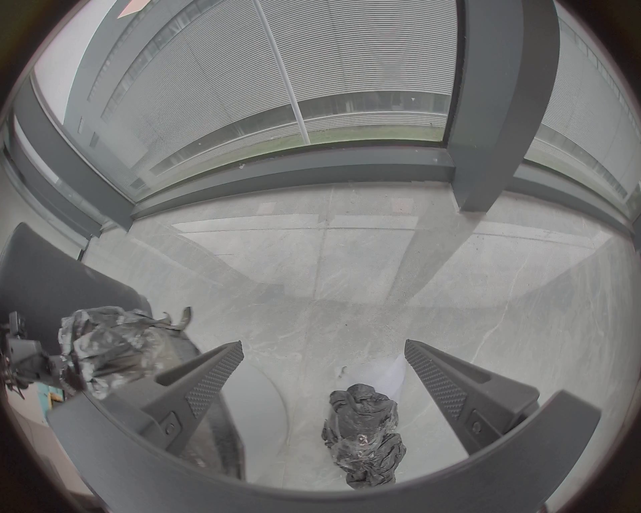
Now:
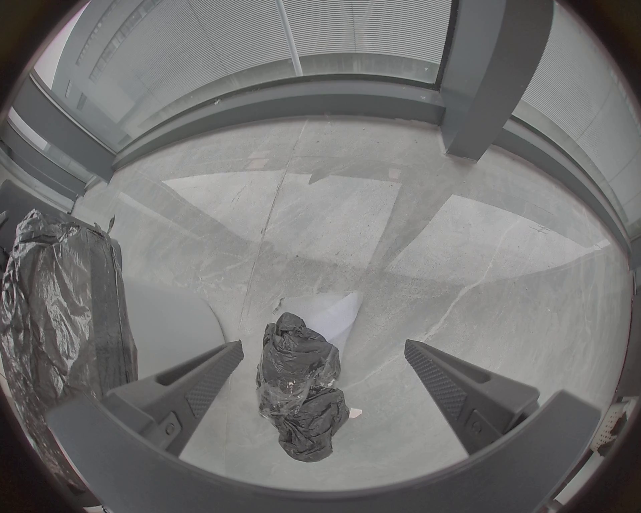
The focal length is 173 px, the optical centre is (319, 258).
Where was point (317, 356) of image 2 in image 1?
[386, 412]
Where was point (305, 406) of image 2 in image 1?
[378, 451]
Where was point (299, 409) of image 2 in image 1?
[374, 453]
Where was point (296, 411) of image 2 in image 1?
[372, 455]
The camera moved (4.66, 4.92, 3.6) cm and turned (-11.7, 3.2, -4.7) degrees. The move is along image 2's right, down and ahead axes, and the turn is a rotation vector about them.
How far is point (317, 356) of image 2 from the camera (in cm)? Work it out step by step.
In image 1: (386, 412)
Lens distortion: too large to triangulate
Depth ≈ 12.6 cm
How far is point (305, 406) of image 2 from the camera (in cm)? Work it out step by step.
In image 1: (378, 451)
Lens distortion: too large to triangulate
Depth ≈ 11.4 cm
